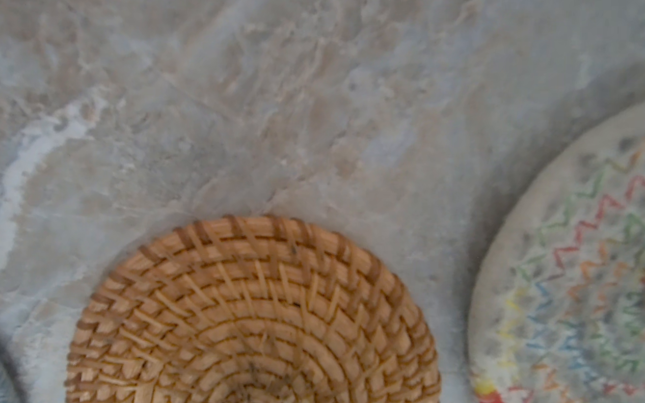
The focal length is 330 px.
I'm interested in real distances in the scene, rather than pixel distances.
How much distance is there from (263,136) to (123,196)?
0.04m

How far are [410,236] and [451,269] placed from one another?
15mm

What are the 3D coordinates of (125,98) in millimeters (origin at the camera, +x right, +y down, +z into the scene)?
(-48, -23, 76)

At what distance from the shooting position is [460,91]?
9.1 centimetres

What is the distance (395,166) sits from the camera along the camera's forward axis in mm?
91

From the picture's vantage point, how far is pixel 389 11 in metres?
0.09

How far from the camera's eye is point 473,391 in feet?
0.32

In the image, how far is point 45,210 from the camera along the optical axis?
0.246ft

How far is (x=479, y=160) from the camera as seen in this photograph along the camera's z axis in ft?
0.31

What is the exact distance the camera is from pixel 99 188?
0.08 meters

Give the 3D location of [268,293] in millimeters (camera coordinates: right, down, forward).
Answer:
(-14, 23, 84)

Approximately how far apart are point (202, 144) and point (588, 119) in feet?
0.32

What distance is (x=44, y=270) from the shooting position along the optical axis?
0.250ft

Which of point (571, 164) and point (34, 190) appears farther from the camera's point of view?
point (571, 164)

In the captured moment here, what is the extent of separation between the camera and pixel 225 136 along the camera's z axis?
82 mm

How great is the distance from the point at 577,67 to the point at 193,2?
0.09 metres

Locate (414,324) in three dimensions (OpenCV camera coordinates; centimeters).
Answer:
(2.5, 3.2, 9.4)

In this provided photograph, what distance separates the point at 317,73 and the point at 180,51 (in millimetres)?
33

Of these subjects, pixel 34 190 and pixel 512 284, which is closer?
pixel 34 190

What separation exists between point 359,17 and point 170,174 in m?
0.06
